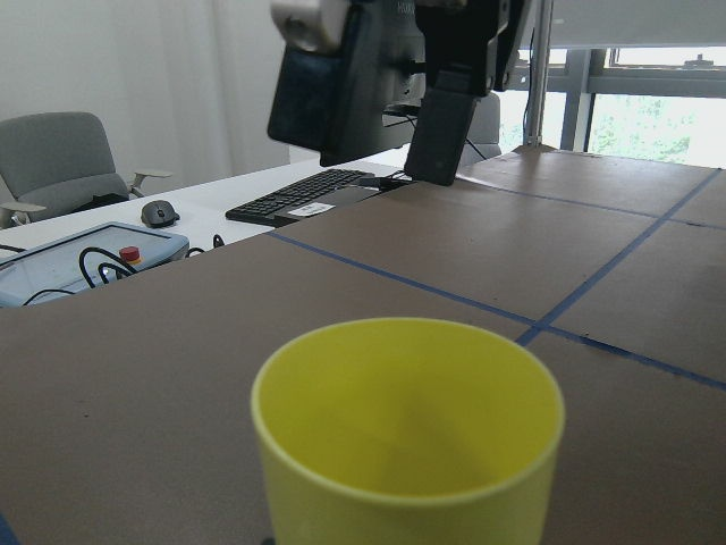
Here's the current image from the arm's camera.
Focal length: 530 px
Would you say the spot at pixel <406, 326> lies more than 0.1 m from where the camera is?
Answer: Yes.
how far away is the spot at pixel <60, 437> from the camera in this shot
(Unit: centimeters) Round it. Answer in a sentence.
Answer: The distance from the camera to the spot at pixel <60, 437> is 35 cm.
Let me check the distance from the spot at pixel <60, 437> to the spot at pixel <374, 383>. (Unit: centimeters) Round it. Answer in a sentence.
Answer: Measured in 3D, the distance from the spot at pixel <60, 437> to the spot at pixel <374, 383> is 29 cm.
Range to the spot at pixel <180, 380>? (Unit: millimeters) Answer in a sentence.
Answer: Along the camera's viewing axis, the spot at pixel <180, 380> is 408 mm out.
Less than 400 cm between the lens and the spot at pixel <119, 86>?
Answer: Yes.
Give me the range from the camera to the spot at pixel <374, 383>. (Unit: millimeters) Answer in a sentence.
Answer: Relative to the camera, the spot at pixel <374, 383> sits at a depth of 161 mm.
